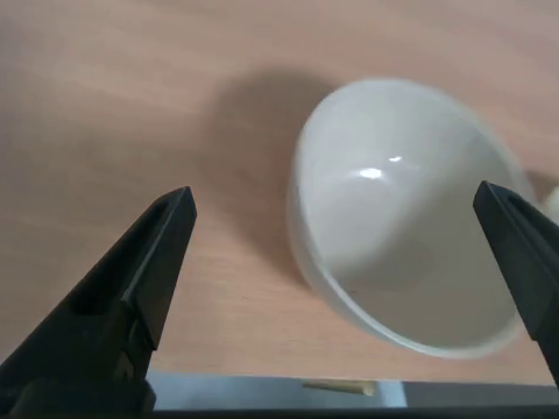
What's the distance from my viewpoint to pixel (242, 128)? I need it in mm. Just the number.
Answer:
221
Give the depth of pixel (90, 71) relative to the camera. I need it in mm. Just the number.
Answer:
202
Depth reading at pixel (96, 27)? I need it in mm. Just the number.
Answer:
214
